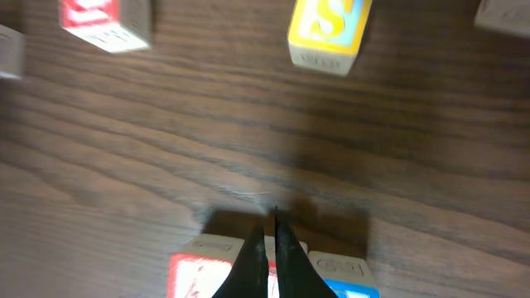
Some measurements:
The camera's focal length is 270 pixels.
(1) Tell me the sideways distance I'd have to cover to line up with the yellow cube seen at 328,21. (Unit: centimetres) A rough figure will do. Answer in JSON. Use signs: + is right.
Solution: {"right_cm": 3}
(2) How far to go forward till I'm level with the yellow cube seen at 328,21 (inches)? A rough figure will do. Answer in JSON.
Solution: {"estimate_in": 2}
